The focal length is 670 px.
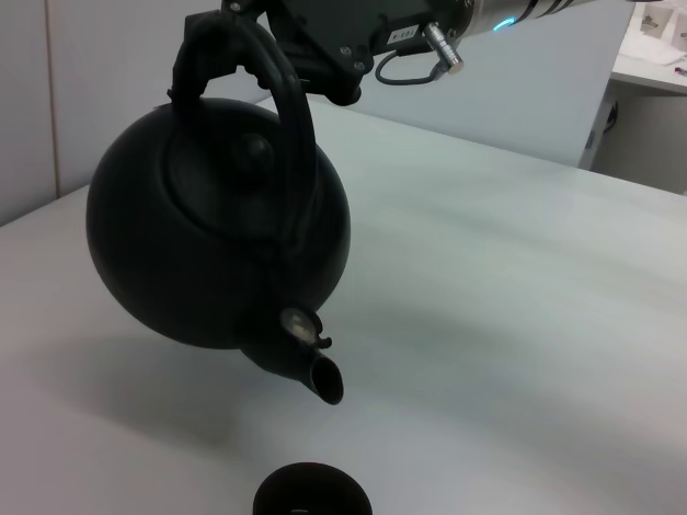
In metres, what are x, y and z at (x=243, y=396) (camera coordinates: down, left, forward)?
(0.077, 0.056, 0.372)

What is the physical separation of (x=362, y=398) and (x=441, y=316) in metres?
0.11

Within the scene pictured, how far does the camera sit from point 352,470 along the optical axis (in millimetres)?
338

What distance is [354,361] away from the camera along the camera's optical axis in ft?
1.36

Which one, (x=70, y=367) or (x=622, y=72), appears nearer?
(x=70, y=367)

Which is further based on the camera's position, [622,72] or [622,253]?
[622,72]

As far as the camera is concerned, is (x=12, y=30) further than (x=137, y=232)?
Yes

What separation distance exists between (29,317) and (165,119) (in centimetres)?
18.4

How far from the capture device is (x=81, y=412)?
345mm

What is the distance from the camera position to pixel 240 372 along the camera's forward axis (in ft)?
1.28

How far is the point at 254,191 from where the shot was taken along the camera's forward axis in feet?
0.94

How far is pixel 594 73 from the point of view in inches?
29.22

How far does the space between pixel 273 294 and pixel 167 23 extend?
40.9 centimetres

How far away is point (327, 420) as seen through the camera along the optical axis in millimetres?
366

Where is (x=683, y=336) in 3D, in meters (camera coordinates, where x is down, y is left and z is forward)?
(0.058, -0.247, 0.493)

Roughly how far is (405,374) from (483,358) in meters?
0.06

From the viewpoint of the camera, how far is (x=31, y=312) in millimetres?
408
